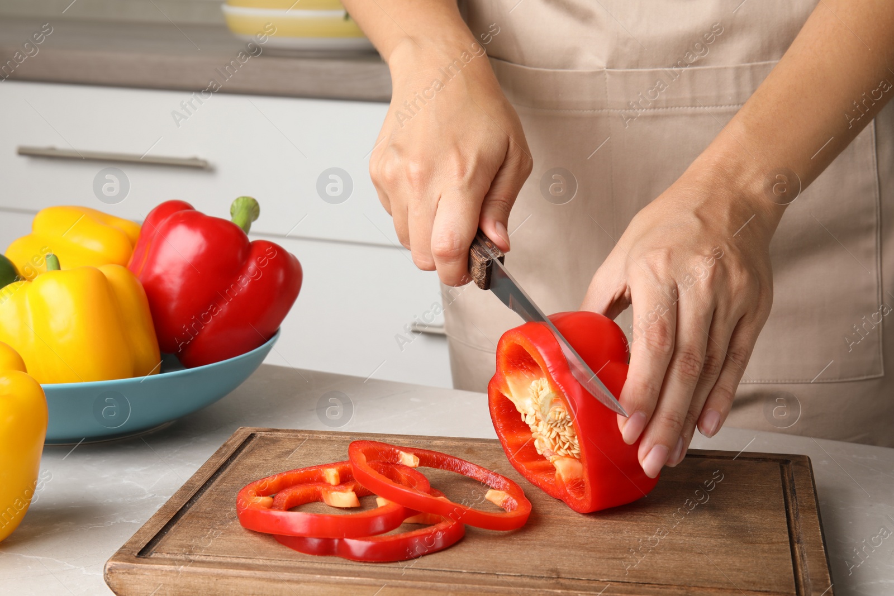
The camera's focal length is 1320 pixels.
The scene depth at the yellow bowl near 290,22 is 1199 millimetres.
The range from the camera to the red pepper ring near 326,488 is 590 millimetres.
By my estimate, the red bell pepper near 566,413 is 598 millimetres from the camera.
The estimated depth of the knife from the camera is 588 millimetres.
The z-distance from the camera to pixel 881,403 is 769 millimetres.
Measured from the camera, pixel 2,190 is 1322 millimetres away.
